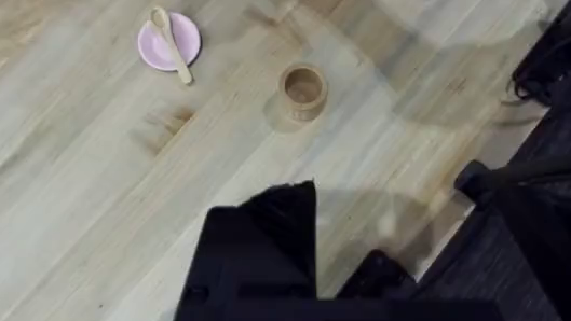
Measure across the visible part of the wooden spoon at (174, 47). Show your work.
Physical size ≈ 11.1 cm
Edge pixels: (154, 7), (191, 80)
Size in the image = √((191 − 154)² + (80 − 7)²) = 82 px
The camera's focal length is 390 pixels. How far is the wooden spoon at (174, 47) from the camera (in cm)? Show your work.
Distance = focal length × physical size / size in the image = 390 × 11.1 / 82 = 52.8 cm
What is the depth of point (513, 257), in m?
1.302
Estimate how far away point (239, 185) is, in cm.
49.8
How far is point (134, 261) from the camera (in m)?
0.477
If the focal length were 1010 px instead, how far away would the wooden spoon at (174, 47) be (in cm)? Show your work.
Distance = focal length × physical size / size in the image = 1010 × 11.1 / 82 = 136.7 cm
